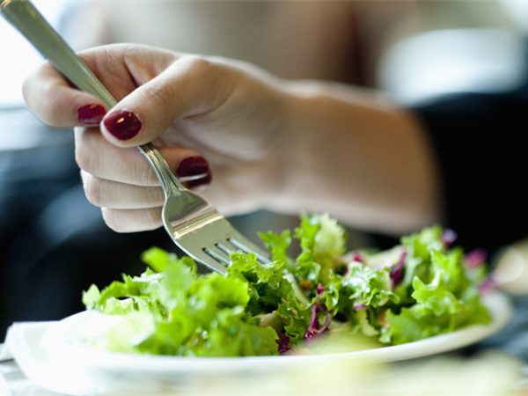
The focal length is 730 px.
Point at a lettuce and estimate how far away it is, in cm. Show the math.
Pixel: (294, 295)
Endpoints: (86, 305), (484, 277)
Apparent span = √((484 - 86)² + (305 - 277)²) = 399 px
Real span ≈ 20.0 cm
Depth = focal length × real span / apparent span = 730 × 20.0 / 399 = 36.6 cm
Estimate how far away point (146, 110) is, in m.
0.375
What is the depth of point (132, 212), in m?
0.405
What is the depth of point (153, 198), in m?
0.405
